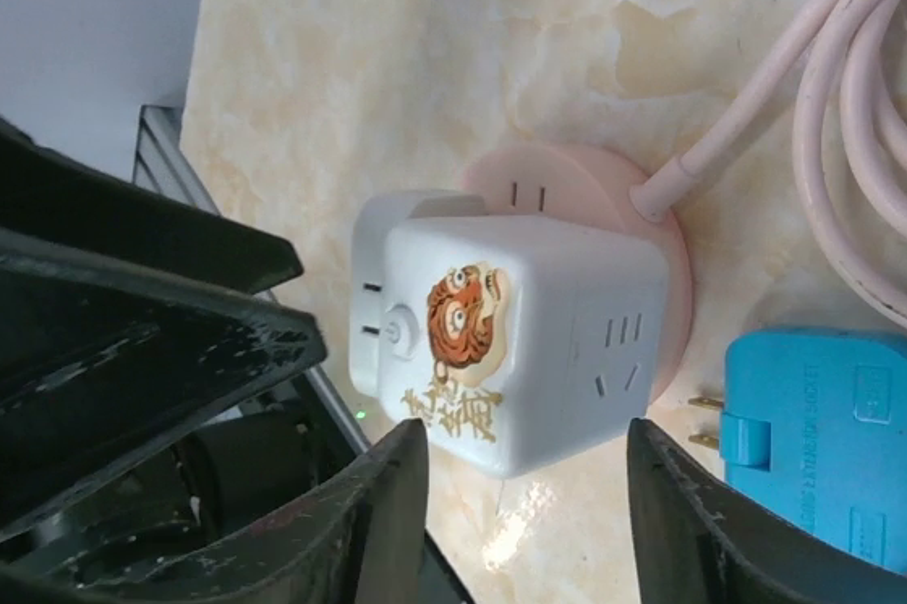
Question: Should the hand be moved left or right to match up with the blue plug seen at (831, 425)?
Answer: right

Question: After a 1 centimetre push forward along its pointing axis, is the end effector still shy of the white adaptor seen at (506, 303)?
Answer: yep

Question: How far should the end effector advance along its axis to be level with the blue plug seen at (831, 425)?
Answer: ~0.019 metres

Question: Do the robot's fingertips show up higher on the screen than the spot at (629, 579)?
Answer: yep

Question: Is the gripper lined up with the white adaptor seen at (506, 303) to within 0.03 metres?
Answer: yep

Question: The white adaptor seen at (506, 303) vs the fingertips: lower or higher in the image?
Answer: higher

